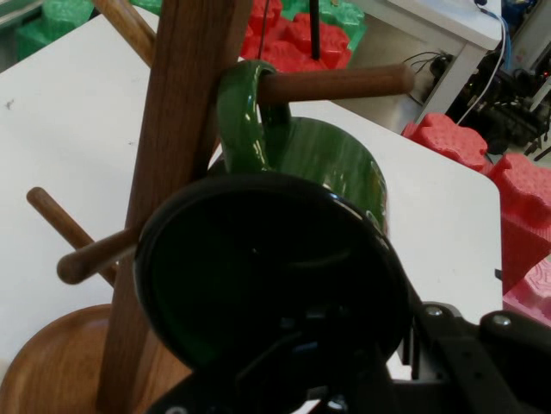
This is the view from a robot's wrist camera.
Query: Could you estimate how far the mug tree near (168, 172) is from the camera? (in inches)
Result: I'd say 7.6 inches.
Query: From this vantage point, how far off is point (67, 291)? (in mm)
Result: I'd estimate 413 millimetres.
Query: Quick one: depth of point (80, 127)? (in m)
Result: Its depth is about 0.546 metres.
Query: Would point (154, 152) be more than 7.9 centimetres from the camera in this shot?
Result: Yes
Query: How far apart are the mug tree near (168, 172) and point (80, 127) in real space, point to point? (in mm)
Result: approx 395 millimetres
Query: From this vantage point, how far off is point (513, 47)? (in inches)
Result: That's 80.7 inches.
